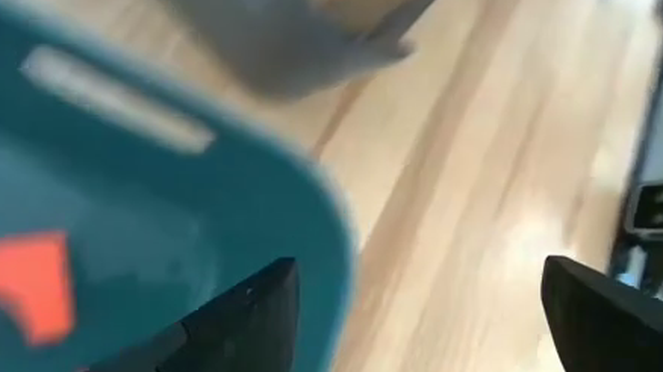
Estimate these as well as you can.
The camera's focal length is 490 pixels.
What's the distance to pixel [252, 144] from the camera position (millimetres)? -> 141 millimetres
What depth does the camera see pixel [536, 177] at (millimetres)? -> 304 millimetres
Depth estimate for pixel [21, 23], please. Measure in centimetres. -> 11.9 centimetres
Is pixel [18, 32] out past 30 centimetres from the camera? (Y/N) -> N
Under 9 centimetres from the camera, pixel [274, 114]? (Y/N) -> N
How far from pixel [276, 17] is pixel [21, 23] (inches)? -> 4.8 inches
